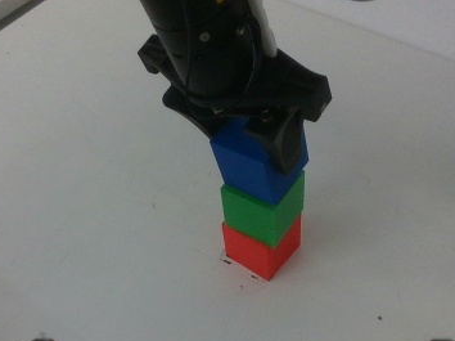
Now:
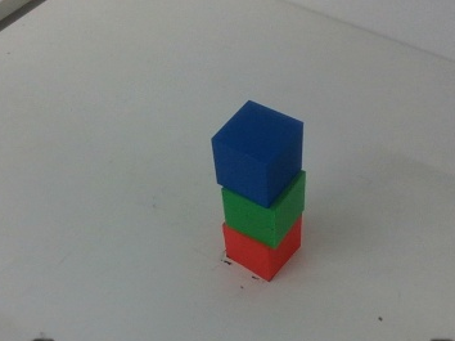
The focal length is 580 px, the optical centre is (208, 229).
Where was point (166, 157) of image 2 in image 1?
[165, 157]
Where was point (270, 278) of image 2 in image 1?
[269, 277]
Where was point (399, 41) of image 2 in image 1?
[398, 41]
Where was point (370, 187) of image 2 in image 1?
[370, 186]
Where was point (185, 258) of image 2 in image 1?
[185, 257]
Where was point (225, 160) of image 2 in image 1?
[224, 159]
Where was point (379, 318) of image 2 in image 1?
[379, 317]
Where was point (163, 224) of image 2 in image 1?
[163, 224]
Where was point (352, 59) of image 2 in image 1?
[351, 59]
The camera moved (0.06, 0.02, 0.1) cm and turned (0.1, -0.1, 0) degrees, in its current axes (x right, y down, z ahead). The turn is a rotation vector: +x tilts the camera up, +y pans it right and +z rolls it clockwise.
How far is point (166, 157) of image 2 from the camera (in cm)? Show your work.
In image 1: (165, 157)
Lens distortion: small
Without the rotation = (165, 157) rotated by (-0.1, 0.1, 0) degrees = (166, 158)
Disparity in y = 158 - 157 = 1 px, too small to triangulate
Depth by eye ≈ 62.2 cm
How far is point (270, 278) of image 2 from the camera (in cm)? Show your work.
In image 1: (269, 277)
Lens distortion: small
Without the rotation = (269, 277) rotated by (-0.1, 0.1, 0) degrees = (270, 278)
Disparity in x = 270 - 270 = 0 px, too small to triangulate
Depth by eye ≈ 51.9 cm
